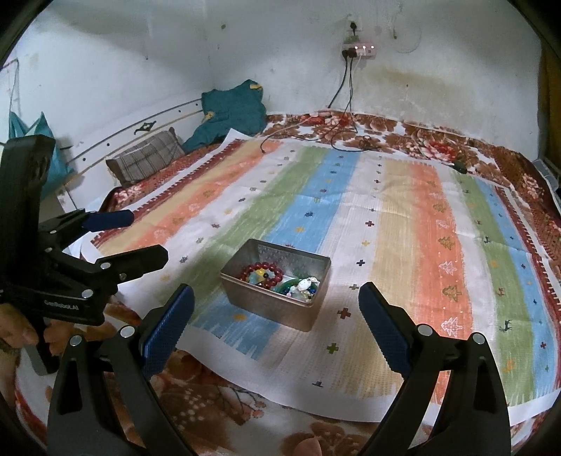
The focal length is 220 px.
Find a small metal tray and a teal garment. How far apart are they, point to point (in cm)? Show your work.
Small metal tray: at (291, 312), depth ≈ 26.2 cm
Teal garment: at (236, 108), depth ≈ 107.0 cm
Gap in the image plane ≈ 83.2 cm
Depth gap = 107.0 - 26.2 = 80.8 cm
Total distance = √(gap in the image plane² + depth gap²) = √(83.2² + 80.8²) = 116.0 cm
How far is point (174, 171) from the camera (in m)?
0.817
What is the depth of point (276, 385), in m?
0.205
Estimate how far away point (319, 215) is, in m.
0.489
